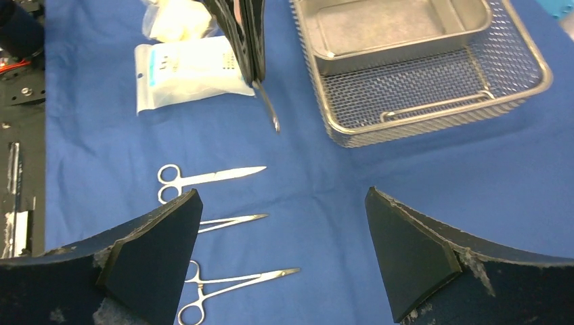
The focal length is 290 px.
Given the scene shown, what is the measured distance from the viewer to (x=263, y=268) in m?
0.33

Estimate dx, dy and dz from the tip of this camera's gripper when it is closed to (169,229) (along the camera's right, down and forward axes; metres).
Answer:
(-0.042, 0.008, -0.040)

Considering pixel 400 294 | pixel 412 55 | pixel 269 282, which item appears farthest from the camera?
pixel 412 55

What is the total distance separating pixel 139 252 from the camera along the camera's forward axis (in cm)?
8.7

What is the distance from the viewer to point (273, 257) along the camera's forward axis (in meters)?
0.33

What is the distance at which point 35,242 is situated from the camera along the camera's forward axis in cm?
35.1

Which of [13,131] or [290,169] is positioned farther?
[13,131]

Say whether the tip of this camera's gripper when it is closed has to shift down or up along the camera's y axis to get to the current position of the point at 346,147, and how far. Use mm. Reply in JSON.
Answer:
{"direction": "up", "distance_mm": 37}

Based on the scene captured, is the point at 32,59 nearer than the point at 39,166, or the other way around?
the point at 39,166

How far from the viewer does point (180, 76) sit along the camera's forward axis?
36.5 centimetres

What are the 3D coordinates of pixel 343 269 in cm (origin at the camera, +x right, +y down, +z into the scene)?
(6.4, 11.7, 32.4)

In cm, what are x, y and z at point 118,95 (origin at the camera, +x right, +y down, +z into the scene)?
(-23.5, -9.6, 40.7)

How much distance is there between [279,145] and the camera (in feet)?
1.23

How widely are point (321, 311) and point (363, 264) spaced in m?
0.07

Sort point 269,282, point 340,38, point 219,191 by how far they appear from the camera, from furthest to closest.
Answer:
1. point 340,38
2. point 219,191
3. point 269,282

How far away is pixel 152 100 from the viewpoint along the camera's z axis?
0.37 metres

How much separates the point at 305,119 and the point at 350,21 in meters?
0.17

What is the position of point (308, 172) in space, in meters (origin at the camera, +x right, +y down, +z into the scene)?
(0.028, 0.011, 0.361)

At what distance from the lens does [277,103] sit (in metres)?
0.39

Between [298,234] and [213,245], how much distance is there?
0.10 metres

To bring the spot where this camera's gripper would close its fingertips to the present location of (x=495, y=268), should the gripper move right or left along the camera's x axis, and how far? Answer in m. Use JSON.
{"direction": "right", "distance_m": 0.044}

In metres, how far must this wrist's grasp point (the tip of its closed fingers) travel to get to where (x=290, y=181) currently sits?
0.21

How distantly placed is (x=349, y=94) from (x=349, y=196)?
0.451 ft

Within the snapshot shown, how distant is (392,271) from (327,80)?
325 millimetres

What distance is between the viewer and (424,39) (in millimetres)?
360

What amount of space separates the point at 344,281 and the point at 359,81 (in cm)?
25.3
